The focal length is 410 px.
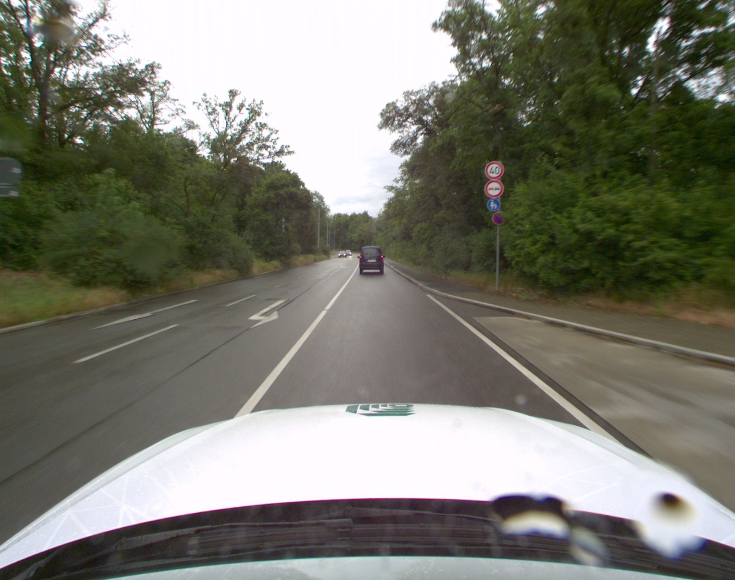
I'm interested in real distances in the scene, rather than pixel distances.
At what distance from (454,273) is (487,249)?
1986 mm

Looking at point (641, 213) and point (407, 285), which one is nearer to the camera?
point (641, 213)

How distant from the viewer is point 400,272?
26881mm

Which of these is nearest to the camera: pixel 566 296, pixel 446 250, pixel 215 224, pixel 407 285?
pixel 566 296

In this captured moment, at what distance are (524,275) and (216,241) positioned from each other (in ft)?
55.6

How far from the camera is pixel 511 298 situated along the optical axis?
38.4 feet

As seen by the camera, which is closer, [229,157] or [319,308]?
[319,308]

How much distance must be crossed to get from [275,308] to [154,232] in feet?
24.1

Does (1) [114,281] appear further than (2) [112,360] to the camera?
Yes

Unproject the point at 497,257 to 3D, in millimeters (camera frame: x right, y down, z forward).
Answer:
(5095, -1289, 16090)

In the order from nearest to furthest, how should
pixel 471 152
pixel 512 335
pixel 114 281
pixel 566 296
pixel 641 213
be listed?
pixel 512 335
pixel 641 213
pixel 566 296
pixel 114 281
pixel 471 152

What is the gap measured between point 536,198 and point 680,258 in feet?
12.3

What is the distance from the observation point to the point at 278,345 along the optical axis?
6.94 meters

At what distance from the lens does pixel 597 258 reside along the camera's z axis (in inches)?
414

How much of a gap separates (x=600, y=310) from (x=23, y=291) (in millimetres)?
13448

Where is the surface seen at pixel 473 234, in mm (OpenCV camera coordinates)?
(4978, -2592, 19171)

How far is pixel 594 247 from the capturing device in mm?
10288

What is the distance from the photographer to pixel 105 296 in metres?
11.7

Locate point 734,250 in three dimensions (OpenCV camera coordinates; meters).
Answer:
(7.76, -0.84, 8.57)

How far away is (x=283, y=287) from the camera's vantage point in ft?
57.2

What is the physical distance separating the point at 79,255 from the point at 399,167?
40.3 meters

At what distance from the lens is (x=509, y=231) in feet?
41.3

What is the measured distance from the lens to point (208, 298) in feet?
44.8
